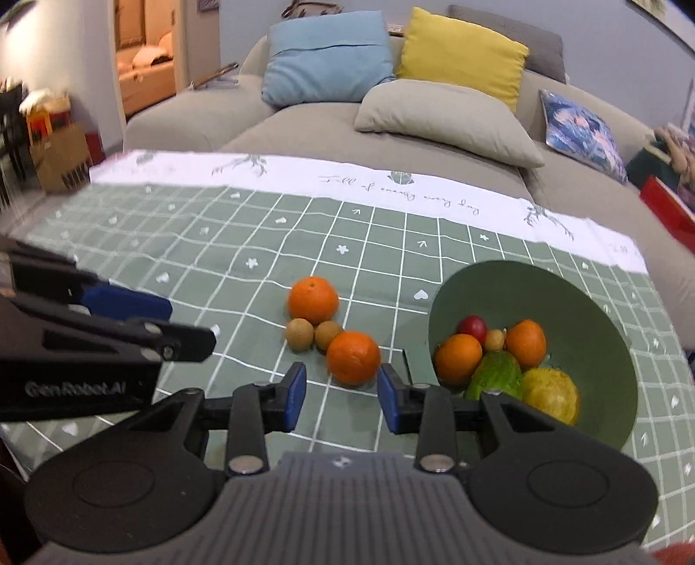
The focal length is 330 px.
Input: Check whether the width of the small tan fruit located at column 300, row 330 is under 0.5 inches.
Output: No
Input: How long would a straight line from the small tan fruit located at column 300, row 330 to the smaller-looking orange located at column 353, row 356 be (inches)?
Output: 2.2
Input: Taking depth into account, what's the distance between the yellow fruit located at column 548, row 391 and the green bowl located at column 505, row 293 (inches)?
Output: 4.2
